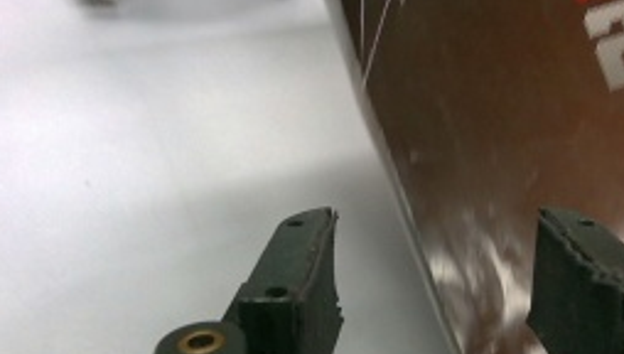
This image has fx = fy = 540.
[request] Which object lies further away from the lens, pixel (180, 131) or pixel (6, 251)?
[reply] Pixel (180, 131)
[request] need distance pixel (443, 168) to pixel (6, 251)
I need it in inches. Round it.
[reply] 5 in
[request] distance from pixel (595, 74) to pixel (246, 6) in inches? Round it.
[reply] 7 in
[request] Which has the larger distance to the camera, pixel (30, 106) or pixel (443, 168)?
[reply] Pixel (30, 106)
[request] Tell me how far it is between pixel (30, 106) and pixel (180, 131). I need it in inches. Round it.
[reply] 2 in
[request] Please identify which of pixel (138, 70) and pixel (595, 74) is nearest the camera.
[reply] Pixel (595, 74)
